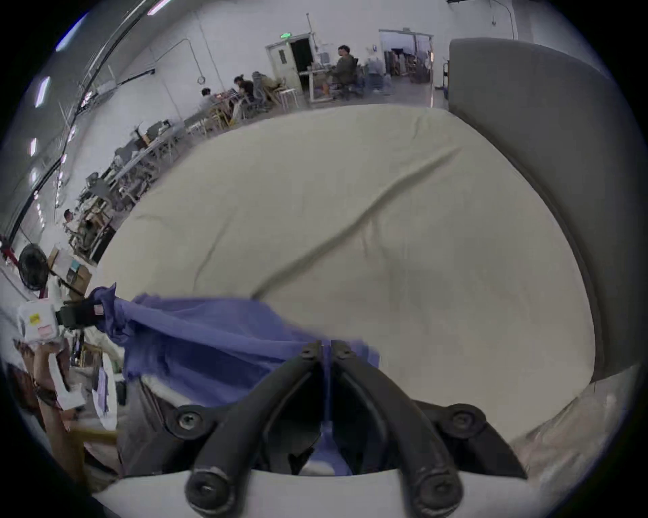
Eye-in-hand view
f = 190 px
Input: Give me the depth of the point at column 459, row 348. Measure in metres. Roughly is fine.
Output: 0.20 metres
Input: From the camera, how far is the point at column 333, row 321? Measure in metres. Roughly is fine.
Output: 0.26 metres
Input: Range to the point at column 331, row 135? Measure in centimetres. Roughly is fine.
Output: 64 centimetres
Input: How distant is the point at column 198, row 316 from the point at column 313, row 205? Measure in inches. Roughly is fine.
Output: 13 inches
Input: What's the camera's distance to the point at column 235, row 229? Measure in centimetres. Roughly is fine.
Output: 41 centimetres
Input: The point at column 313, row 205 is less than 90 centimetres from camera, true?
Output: yes
